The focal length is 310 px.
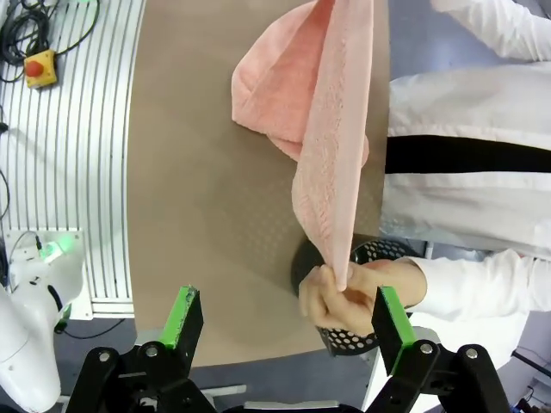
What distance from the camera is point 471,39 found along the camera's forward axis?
1.922 m

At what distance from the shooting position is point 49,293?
485mm

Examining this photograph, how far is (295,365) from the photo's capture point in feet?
6.066

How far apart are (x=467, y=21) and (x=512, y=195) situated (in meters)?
0.323

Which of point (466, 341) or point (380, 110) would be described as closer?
point (380, 110)

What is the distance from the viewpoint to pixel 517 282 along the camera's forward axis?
403 mm

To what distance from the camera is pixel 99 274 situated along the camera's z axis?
687 millimetres

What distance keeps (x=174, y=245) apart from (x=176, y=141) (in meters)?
0.210

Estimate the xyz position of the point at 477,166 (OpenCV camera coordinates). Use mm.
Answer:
(392, -89, 517)

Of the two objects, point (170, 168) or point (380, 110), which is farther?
point (380, 110)

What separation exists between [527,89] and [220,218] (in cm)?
66.4

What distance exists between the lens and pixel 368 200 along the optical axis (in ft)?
2.447

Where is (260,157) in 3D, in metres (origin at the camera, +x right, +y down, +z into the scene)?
(-0.035, -0.114, 0.638)

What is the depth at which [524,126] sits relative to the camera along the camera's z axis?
410mm

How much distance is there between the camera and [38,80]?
51.2 centimetres

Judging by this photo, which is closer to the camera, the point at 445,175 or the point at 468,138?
the point at 468,138

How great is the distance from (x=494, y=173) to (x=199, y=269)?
0.626 m
